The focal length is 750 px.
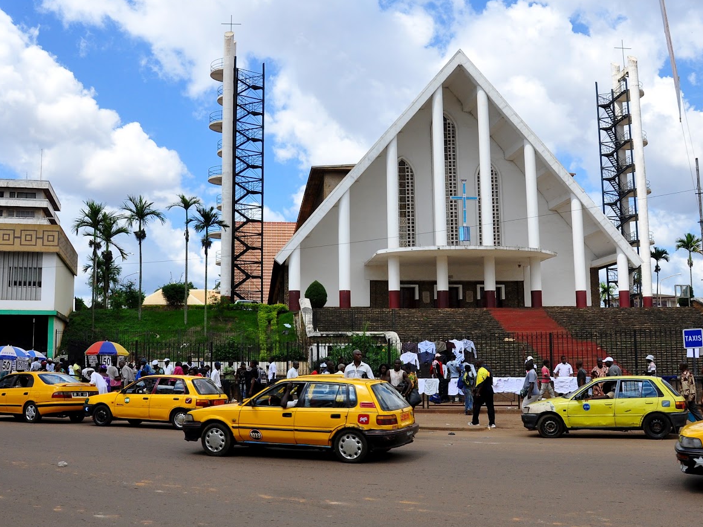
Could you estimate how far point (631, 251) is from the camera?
3941 centimetres

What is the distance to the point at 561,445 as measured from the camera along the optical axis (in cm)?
1321

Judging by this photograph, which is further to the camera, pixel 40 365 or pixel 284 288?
pixel 284 288

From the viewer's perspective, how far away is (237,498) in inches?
325

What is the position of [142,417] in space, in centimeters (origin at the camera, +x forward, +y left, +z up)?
(1657, 461, -341)

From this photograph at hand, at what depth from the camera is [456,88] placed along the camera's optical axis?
42.0 metres

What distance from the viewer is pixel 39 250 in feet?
118

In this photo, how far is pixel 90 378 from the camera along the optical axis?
70.8 ft

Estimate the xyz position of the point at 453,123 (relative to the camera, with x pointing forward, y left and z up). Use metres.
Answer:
(42.91, -5.88, 8.04)

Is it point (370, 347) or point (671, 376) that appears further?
point (370, 347)

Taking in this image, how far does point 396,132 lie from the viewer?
126 feet

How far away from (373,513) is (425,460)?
3959mm

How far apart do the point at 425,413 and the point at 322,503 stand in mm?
12317

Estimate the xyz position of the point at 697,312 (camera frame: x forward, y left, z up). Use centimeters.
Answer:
(3395, -1580, -225)

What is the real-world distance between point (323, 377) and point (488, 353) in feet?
52.0

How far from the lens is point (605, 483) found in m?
9.05

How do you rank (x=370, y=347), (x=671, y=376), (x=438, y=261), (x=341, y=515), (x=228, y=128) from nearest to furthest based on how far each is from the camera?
(x=341, y=515) < (x=671, y=376) < (x=370, y=347) < (x=438, y=261) < (x=228, y=128)

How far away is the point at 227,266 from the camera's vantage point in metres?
47.4

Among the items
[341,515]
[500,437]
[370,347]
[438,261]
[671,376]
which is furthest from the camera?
[438,261]

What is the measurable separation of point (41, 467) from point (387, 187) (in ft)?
101

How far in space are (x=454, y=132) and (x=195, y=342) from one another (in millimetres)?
21883

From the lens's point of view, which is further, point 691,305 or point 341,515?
point 691,305

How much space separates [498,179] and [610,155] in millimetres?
19772
